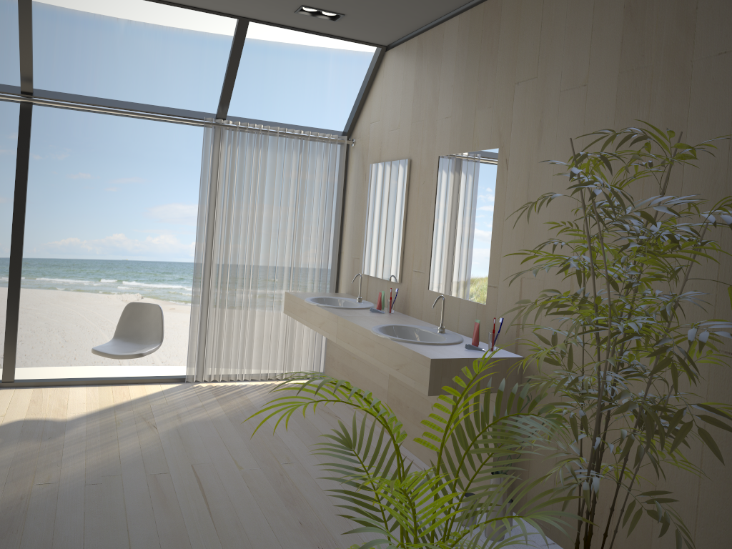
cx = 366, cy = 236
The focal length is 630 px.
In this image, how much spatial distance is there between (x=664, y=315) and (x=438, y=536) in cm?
168

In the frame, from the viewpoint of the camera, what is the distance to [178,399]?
4.59 m

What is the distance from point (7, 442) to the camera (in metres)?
3.54

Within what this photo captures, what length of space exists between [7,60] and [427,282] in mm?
12717

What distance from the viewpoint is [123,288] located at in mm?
14466

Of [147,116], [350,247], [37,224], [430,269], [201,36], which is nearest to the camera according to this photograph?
[430,269]

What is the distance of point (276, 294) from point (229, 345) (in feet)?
1.81

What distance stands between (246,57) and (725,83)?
13892 mm

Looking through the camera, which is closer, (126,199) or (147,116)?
(147,116)

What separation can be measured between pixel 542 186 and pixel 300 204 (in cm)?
259

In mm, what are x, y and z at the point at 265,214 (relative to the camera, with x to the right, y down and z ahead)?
(-819, -177, 5162)

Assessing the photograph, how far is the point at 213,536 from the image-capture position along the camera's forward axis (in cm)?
269

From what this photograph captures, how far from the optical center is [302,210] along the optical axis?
17.2ft

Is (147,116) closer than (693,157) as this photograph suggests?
No

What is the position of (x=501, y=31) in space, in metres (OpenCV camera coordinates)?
(0.75, -1.14, 3.51)

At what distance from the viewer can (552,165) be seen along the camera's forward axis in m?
3.05

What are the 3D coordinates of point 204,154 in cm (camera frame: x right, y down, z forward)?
(-126, -64, 494)

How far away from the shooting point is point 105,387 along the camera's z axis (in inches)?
186

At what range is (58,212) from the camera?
1388cm

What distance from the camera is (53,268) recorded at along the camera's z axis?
1390 centimetres

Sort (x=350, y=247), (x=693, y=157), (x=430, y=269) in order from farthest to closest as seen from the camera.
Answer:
(x=350, y=247)
(x=430, y=269)
(x=693, y=157)

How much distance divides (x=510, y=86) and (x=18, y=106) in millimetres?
13037

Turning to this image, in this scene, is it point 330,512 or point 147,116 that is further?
point 147,116
